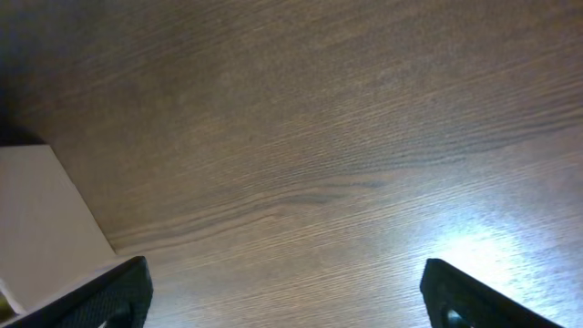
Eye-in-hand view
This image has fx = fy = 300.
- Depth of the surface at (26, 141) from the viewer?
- Its depth is about 30.5 cm.
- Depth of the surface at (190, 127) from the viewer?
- Its depth is about 28.4 cm.
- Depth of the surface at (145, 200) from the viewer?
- Its depth is about 29.9 cm.
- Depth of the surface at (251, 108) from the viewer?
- Its depth is about 27.6 cm.
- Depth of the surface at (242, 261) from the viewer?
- Its depth is about 29.6 cm.
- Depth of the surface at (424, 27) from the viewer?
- Its depth is about 25.3 cm.
